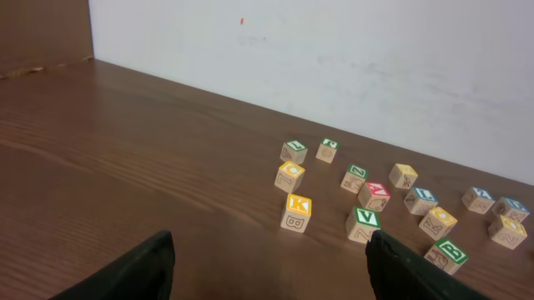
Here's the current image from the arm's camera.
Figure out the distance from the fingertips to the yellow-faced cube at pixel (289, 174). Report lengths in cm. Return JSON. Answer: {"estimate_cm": 28.0}
